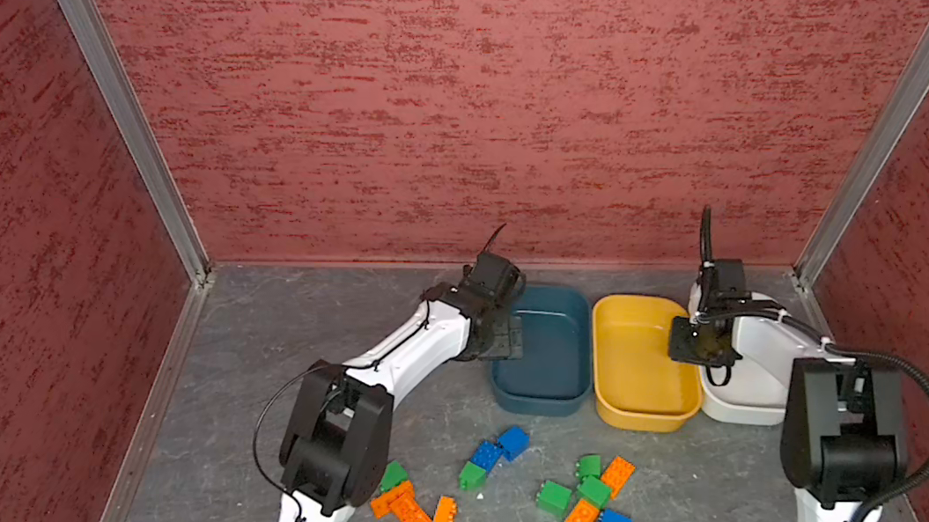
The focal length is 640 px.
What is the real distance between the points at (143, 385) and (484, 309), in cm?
67.4
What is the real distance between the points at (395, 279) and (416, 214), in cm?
13.2
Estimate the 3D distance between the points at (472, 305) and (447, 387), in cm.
32.2
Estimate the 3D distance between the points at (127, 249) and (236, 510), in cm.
46.4
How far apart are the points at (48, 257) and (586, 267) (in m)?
0.891
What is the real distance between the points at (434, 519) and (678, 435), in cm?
40.7
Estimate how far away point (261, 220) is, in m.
1.200
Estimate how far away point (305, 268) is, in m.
1.243
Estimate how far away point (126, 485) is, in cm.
100.6
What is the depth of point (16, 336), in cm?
78.8
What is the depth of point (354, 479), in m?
0.614
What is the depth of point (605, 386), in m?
1.081
